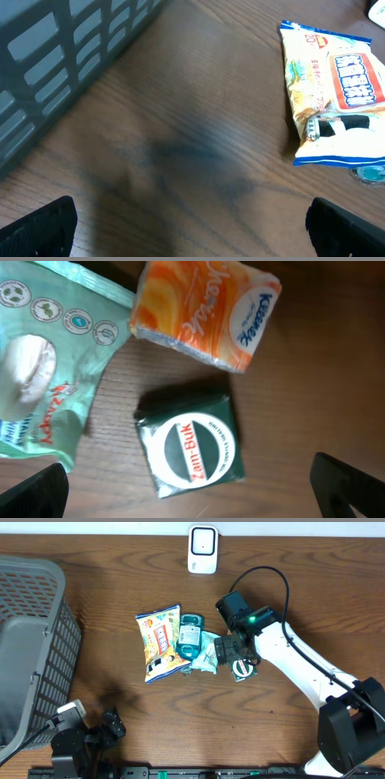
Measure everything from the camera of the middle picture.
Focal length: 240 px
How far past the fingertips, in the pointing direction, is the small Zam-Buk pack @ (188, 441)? 5.4 centimetres
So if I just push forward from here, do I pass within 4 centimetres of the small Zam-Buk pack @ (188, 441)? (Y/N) Y
